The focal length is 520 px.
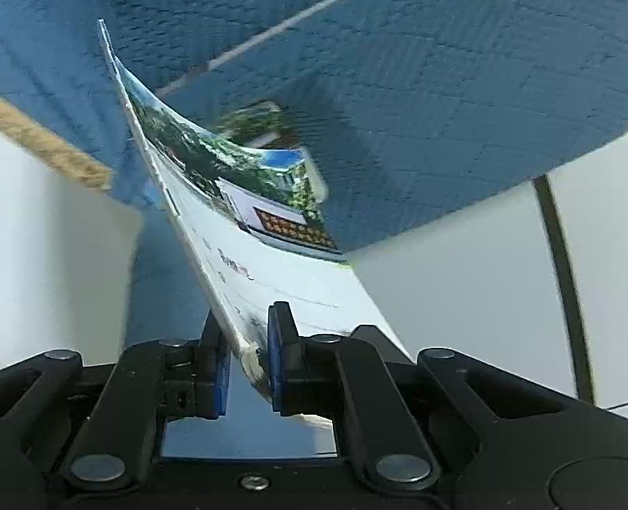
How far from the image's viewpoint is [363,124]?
1.711 feet

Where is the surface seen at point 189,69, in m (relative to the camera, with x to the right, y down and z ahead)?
(-0.116, -0.174, 0.459)

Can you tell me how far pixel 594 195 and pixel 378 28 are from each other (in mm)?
456

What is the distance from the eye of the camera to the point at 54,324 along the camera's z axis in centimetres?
29.4

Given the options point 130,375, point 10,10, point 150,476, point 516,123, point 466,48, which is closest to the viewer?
point 150,476

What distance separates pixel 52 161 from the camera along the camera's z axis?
0.362m

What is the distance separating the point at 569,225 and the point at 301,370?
0.689 metres

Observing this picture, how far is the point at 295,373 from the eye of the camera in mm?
106

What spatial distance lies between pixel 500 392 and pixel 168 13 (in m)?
0.434

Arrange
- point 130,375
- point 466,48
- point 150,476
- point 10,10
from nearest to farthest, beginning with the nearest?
1. point 150,476
2. point 130,375
3. point 10,10
4. point 466,48

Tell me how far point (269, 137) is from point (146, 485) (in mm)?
509

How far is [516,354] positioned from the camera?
0.671m

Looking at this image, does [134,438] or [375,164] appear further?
[375,164]

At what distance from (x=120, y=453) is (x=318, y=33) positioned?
410 millimetres

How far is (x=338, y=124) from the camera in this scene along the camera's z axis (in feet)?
1.710

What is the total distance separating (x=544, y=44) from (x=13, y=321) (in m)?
0.510

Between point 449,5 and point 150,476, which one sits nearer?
point 150,476

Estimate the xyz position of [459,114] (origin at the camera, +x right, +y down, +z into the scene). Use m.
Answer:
(0.159, -0.146, 0.528)

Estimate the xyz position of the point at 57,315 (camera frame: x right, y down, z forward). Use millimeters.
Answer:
(-159, 42, 297)

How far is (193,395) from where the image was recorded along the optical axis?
0.100 m

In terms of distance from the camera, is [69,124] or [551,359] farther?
[551,359]

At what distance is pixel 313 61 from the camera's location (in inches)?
16.93

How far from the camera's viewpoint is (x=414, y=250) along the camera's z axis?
0.785 metres
